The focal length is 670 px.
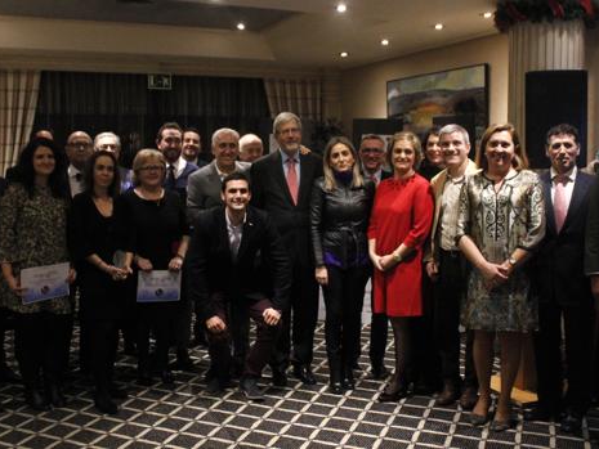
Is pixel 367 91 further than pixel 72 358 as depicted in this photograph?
Yes

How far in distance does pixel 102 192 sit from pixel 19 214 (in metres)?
0.44

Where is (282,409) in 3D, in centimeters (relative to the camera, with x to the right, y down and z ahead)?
(-9, 101, 368)

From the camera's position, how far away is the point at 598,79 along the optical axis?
6.64 metres

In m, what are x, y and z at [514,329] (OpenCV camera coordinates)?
(1.01, 0.50, 3.15)

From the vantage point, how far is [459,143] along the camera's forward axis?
3.55 metres

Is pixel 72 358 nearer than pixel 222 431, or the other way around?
pixel 222 431

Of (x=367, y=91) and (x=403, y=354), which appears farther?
(x=367, y=91)

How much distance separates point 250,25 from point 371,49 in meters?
1.72

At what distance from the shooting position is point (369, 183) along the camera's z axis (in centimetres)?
386

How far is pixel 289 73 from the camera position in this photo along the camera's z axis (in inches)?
444

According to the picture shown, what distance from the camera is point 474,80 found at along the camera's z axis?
8488 millimetres

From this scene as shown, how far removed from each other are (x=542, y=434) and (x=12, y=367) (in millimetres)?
3337

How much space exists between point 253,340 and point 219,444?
5.85ft

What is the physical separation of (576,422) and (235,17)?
6993mm

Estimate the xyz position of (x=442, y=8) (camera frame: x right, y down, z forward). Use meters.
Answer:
(1.45, -2.20, 6.81)

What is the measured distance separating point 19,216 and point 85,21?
20.3ft

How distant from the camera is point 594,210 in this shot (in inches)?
119

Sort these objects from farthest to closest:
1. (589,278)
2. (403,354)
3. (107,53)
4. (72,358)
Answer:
1. (107,53)
2. (72,358)
3. (403,354)
4. (589,278)

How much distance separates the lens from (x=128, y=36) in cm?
924

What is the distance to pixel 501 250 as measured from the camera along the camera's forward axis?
10.4ft

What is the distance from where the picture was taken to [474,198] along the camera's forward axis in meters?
3.26

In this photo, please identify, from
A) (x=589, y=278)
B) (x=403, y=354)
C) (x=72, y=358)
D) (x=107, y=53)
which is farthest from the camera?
(x=107, y=53)
